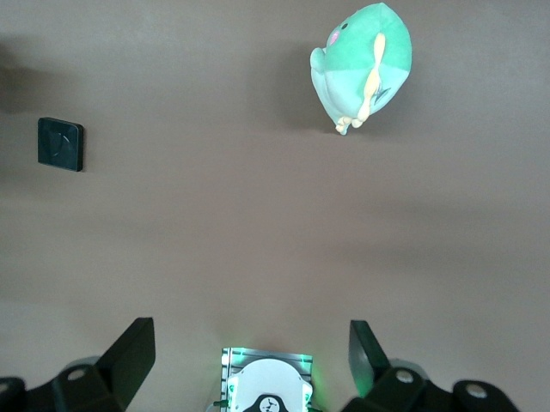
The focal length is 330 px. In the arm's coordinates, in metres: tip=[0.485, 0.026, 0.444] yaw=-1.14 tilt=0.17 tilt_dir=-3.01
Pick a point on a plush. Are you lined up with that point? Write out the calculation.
Plush: at (362, 68)
Spot straight below the gripper: (281, 171)
Error right in the picture ~ 0.098 m
Error up in the picture ~ 0.150 m
Picture right, in the arm's axes = (cos(yaw), sin(yaw)) = (cos(-1.14), sin(-1.14)) = (0.418, -0.909)
Picture up, in the arm's axes = (-sin(yaw), cos(yaw)) = (0.909, 0.418)
Move = error right * picture right + error up * picture up = 0.098 * (0.418, -0.909) + 0.150 * (0.909, 0.418) = (0.177, -0.026) m
New position = tip + move = (0.485, 0.026) + (0.177, -0.026) = (0.662, 0.000) m
Distance to move = sqrt(0.177**2 + (-0.026)**2) = 0.179 m
Lined up (within 0.02 m)? 0.179 >= 0.02, so no
